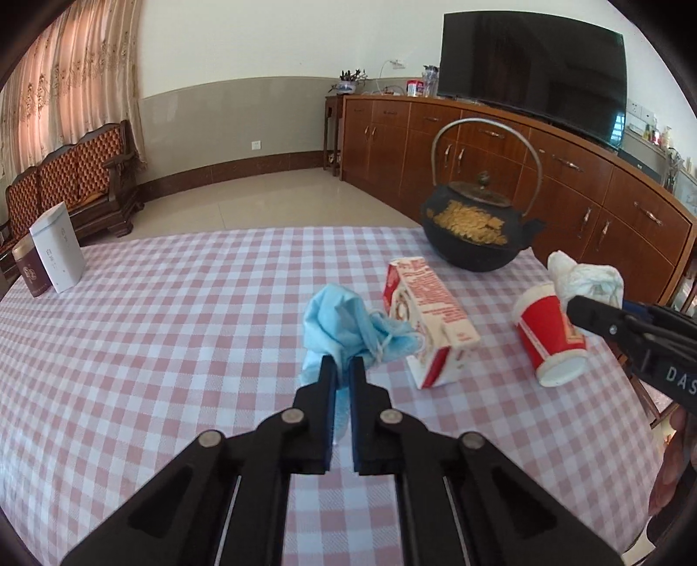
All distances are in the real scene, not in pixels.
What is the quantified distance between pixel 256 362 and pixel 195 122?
2445 millimetres

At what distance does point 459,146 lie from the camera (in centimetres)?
105.2

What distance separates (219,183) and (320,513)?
8.498 ft

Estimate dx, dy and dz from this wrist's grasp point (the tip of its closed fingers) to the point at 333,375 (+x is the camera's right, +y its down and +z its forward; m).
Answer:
(-0.003, -0.003, -0.025)

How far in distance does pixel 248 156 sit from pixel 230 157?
0.558 ft

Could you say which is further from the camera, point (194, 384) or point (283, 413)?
point (194, 384)

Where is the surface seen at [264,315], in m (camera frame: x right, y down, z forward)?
(-0.073, 0.018, 0.248)

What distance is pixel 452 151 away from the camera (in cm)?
110.3

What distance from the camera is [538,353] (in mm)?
180

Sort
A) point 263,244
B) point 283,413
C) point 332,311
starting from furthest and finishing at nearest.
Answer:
point 263,244
point 332,311
point 283,413

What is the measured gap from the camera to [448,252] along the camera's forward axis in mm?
304

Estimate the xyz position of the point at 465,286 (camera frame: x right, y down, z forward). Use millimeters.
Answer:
(148, -12, 293)

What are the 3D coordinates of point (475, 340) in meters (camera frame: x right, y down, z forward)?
(0.092, 0.030, 0.163)

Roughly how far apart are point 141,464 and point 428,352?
0.739 ft

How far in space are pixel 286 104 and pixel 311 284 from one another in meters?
2.451

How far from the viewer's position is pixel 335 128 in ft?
6.550

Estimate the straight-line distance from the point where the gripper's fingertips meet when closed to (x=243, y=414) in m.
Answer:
0.094

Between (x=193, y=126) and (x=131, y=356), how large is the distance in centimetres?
239.2

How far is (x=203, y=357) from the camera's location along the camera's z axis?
8.04 inches

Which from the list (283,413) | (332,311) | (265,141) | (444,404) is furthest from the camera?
(265,141)

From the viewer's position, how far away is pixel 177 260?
0.318 metres

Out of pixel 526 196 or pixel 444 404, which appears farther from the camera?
pixel 526 196

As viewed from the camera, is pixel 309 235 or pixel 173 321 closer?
pixel 173 321

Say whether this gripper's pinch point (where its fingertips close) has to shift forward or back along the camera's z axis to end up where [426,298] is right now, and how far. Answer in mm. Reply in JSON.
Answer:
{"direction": "forward", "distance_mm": 65}

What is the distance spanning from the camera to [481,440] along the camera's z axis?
0.063 metres

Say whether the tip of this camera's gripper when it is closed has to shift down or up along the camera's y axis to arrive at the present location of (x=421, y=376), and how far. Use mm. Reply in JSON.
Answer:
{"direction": "down", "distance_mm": 25}

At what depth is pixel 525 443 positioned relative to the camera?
0.477 ft
